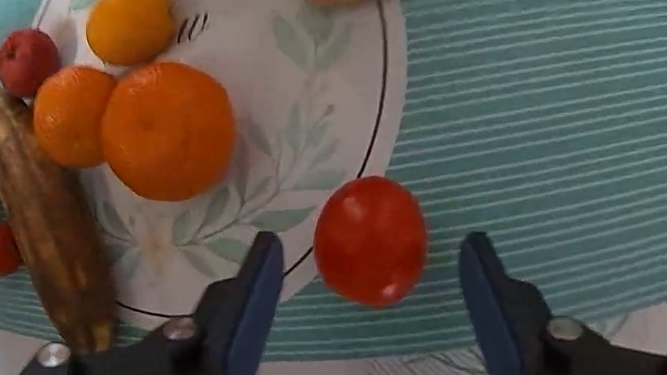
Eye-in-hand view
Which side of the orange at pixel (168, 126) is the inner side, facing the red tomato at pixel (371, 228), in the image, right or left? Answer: right
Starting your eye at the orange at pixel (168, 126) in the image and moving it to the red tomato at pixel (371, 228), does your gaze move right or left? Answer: right
